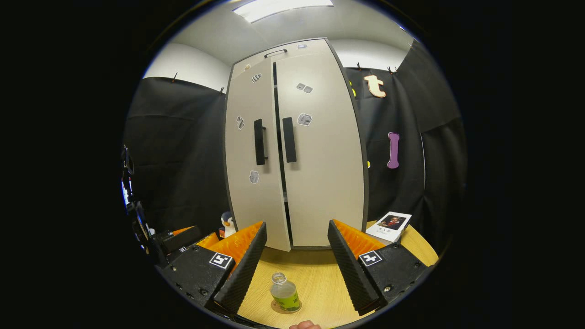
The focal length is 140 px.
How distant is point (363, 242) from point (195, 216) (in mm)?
984

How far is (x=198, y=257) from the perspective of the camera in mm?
58

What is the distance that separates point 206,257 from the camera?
6.1 centimetres

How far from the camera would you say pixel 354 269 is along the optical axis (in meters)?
0.061

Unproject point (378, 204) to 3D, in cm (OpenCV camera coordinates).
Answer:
(62.0, 23.5, 83.9)

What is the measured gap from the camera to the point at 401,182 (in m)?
0.770

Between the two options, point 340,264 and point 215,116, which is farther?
point 215,116

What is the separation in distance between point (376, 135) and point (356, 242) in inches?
36.41

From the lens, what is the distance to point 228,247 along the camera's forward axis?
0.089 m

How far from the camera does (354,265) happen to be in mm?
64

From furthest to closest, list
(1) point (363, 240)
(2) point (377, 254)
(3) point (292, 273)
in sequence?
(3) point (292, 273) → (1) point (363, 240) → (2) point (377, 254)

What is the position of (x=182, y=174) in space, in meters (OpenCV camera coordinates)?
(-0.683, -0.008, 0.633)

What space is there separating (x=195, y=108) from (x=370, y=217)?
1484 millimetres

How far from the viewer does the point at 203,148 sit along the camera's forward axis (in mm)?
683

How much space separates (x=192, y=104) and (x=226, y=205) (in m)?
0.811

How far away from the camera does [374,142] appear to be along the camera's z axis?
0.781 metres

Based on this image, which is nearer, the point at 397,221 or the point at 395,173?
the point at 397,221
